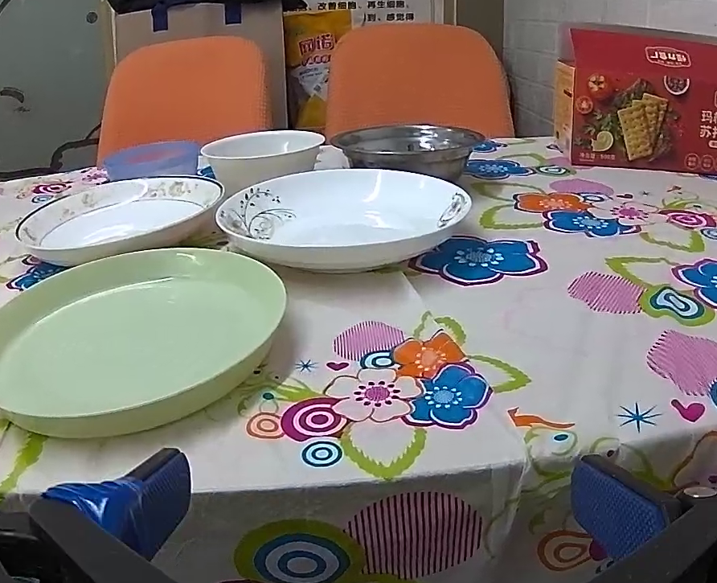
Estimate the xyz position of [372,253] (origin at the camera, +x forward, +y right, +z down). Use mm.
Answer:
(359, 8, -23)

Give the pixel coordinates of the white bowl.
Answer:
(262, 157)

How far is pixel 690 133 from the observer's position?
0.59 m

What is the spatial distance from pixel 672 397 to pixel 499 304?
12.0cm

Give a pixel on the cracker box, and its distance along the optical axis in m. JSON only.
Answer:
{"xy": [656, 104], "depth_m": 0.590}

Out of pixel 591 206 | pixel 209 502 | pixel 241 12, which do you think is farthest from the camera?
pixel 241 12

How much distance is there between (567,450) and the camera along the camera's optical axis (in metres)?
0.23

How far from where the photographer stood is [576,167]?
63.1 centimetres

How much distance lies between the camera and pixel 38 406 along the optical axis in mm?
265

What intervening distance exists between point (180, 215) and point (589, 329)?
0.35 metres

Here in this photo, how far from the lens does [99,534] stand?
0.244 feet

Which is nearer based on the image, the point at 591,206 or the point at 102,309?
the point at 102,309

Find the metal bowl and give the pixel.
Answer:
[408,145]

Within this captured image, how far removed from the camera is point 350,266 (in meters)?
0.37

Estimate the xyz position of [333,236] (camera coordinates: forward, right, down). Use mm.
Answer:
(454, -19, -41)

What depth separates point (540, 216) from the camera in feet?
1.59

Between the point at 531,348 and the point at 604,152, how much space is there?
0.42 meters

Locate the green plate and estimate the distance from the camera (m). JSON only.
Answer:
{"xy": [127, 338], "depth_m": 0.324}

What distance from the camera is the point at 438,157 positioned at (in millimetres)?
515

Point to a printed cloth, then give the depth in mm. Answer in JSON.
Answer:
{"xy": [547, 338], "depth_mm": 308}

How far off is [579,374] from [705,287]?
0.15m

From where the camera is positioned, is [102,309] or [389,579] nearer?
[389,579]
